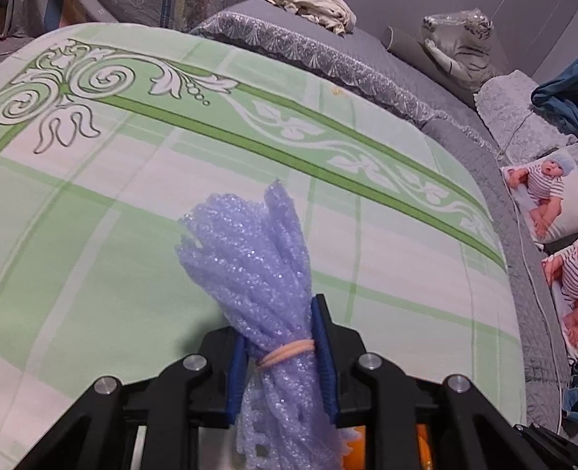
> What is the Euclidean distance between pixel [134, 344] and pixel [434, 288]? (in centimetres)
Roughly 23.0 centimetres in a straight line.
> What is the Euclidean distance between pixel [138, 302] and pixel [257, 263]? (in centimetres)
Roughly 8.9 centimetres in a straight line.
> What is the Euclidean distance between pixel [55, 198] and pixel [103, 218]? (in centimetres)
Roughly 4.2 centimetres in a straight line.
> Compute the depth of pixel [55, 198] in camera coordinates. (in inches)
It's about 6.0 inches away.
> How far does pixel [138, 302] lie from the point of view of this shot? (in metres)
Roughly 0.146 metres from the viewpoint.
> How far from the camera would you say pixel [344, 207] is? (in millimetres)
I'd estimate 246 millimetres.
